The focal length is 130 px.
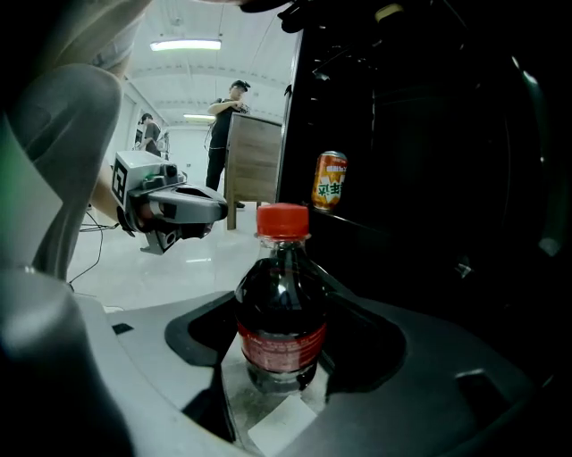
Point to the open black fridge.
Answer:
(429, 162)

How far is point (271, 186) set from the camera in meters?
1.04

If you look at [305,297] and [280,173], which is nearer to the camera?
[305,297]

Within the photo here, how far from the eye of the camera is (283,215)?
93mm

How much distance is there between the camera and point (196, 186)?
0.510 ft

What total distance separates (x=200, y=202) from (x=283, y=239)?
4.24 inches

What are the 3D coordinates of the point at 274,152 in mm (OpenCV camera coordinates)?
(-79, -538, 955)

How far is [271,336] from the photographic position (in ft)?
0.24

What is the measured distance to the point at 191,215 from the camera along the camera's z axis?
13.5 cm

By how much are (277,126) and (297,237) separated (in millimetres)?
1084

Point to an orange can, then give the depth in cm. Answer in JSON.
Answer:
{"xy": [329, 182], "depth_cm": 25.7}

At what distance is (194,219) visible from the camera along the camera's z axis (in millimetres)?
137

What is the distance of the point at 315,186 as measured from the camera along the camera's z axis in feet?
0.92

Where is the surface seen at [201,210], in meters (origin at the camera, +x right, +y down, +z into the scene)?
(-0.093, -0.015, 0.137)

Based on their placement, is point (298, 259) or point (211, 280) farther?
point (211, 280)

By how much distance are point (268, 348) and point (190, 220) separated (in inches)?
5.74

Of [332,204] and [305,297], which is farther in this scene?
[332,204]

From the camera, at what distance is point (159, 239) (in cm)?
14.5

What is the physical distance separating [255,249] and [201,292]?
0.32m
